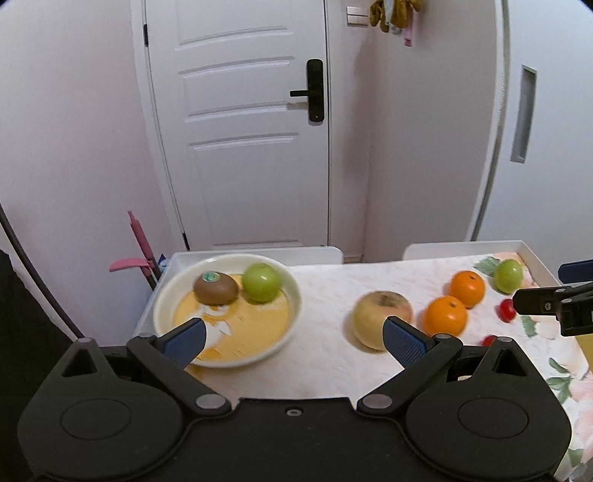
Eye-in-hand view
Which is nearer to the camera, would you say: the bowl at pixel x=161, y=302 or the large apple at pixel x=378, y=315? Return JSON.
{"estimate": "large apple"}
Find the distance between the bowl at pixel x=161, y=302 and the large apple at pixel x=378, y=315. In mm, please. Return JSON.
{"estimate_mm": 277}
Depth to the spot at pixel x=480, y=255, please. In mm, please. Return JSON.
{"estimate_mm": 443}
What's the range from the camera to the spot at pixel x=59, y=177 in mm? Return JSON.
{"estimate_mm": 582}
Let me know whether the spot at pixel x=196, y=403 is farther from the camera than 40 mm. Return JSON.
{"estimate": true}
